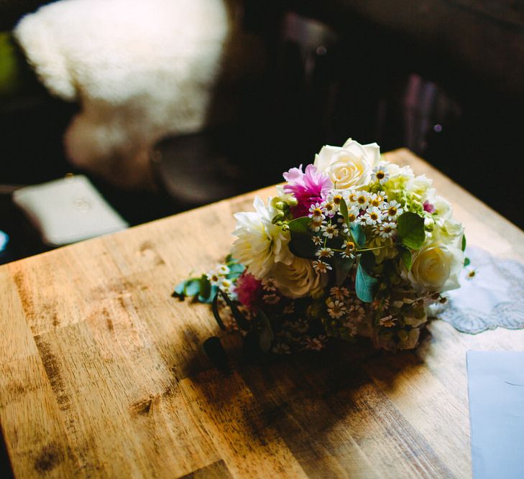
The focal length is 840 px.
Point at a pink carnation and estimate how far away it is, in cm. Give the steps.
Location: (306, 187)
Endpoints: (295, 217), (315, 166)
Apparent size = √((315 - 295)² + (217 - 166)²) = 55 px
True size ≈ 5.3 cm
Distance = focal length · true size / apparent size = 840 · 5.3 / 55 = 80.9 cm
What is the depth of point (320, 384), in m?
0.831
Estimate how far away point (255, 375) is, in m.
0.838
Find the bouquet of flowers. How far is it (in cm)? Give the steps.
Location: (336, 257)
Endpoints: (179, 296), (451, 216)
Apparent size = √((451 - 179)² + (296 - 216)²) = 284 px
True size ≈ 27.7 cm
Distance = focal length · true size / apparent size = 840 · 27.7 / 284 = 81.9 cm
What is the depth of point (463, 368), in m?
0.844
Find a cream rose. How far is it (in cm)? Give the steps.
Location: (348, 163)
Endpoints: (315, 166), (379, 160)
Apparent size = √((379 - 315)² + (166 - 160)²) = 64 px
True size ≈ 6.3 cm
Distance = focal length · true size / apparent size = 840 · 6.3 / 64 = 82.7 cm
